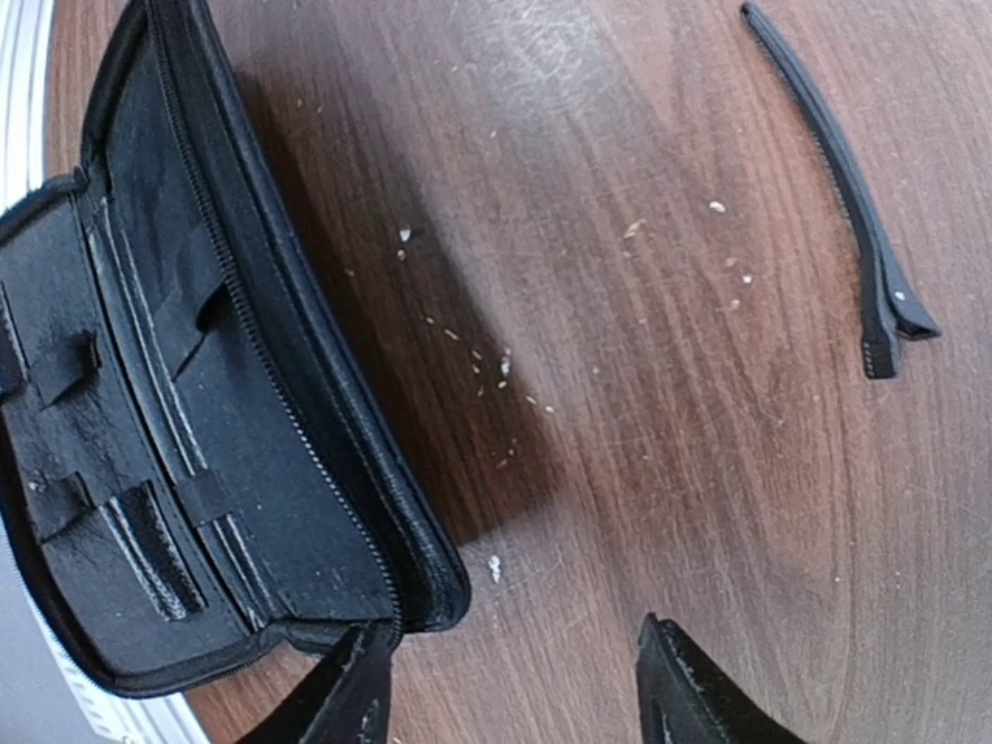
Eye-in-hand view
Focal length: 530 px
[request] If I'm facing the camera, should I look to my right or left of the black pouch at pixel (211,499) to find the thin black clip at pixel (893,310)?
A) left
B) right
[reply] A) left
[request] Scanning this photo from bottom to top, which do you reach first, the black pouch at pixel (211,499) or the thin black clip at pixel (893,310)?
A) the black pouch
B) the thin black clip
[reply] A) the black pouch
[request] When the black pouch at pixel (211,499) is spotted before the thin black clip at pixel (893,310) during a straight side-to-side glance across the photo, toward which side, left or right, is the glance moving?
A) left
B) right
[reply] B) right
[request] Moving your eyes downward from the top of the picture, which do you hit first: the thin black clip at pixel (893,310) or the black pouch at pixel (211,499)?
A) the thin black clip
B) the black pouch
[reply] A) the thin black clip
